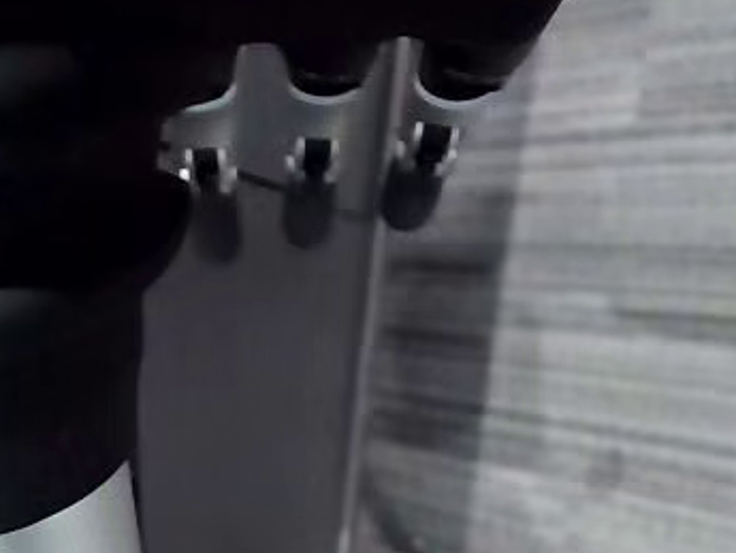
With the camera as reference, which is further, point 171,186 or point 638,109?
point 638,109

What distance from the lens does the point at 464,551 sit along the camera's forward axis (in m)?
0.606

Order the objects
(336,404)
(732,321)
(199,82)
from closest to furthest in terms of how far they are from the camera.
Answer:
(199,82)
(336,404)
(732,321)

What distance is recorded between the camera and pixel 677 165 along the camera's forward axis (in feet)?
1.757

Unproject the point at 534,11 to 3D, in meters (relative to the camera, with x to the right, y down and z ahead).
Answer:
(0.020, -0.032, 0.084)

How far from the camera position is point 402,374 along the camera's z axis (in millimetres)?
647

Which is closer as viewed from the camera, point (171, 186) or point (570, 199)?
point (171, 186)

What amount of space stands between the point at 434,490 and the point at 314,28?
608 millimetres

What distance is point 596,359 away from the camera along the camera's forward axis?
1.825 feet

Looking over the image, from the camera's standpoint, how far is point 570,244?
57.0 cm

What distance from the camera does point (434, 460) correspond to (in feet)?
2.051

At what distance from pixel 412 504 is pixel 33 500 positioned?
618mm

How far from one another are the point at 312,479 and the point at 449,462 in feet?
0.856

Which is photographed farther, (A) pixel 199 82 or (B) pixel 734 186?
(B) pixel 734 186

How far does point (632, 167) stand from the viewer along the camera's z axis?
55.1cm

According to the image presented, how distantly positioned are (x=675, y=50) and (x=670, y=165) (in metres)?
0.087

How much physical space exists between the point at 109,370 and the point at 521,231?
55.6 cm

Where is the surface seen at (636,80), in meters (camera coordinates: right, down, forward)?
(0.210, -0.153, 0.553)

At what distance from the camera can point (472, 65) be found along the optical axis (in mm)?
94

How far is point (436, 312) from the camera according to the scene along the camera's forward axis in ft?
2.066

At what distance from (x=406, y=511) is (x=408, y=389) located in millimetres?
125

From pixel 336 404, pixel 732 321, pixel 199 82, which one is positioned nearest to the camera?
pixel 199 82

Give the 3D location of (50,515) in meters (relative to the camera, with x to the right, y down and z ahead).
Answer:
(-0.032, 0.024, 0.059)
